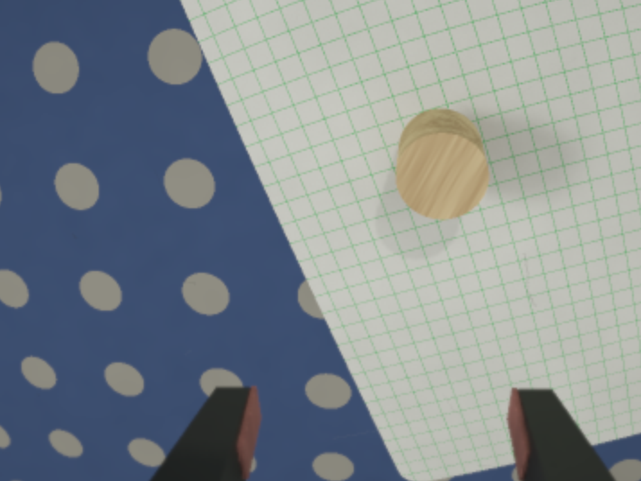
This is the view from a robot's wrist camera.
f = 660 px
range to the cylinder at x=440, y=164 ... 20.6 cm
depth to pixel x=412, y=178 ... 21.0 cm
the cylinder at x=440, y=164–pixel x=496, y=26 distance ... 5.3 cm
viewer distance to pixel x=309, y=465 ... 31.8 cm
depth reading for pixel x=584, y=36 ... 20.6 cm
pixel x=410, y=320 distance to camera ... 26.8 cm
